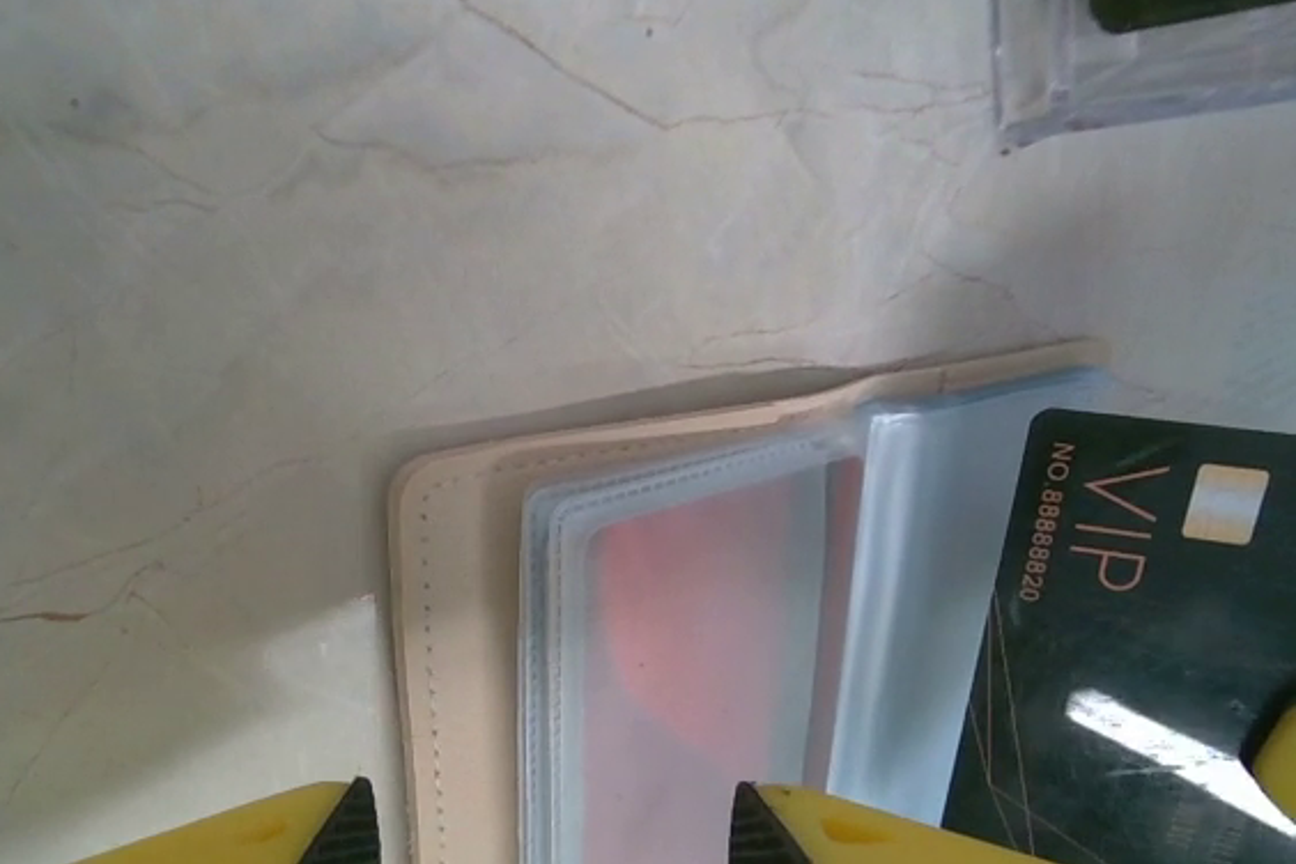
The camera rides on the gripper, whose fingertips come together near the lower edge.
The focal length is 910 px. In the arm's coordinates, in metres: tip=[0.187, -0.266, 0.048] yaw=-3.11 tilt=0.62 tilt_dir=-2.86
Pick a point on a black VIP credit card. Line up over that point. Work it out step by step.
Black VIP credit card: pixel (1136, 626)
Going straight down, the gripper lands at: (415, 702)
Error right in the image ≈ 0.099 m
Error up in the image ≈ 0.000 m
Image right, in the arm's axes = (cos(yaw), sin(yaw)) = (cos(-3.11), sin(-3.11)) = (-1.000, -0.032)
Image up, in the arm's axes = (-sin(yaw), cos(yaw)) = (0.032, -1.000)
Move = error right · image right + error up · image up = 0.099 · (-1.000, -0.032) + 0.000 · (0.032, -1.000) = (-0.099, -0.003) m
Goal = tip + move = (0.187, -0.266) + (-0.099, -0.003) = (0.088, -0.269) m
Length of the move = √((-0.099)² + (-0.003)²) = 0.099 m
Lined up already (within 0.02 m)? 0.099 ≥ 0.02, so no
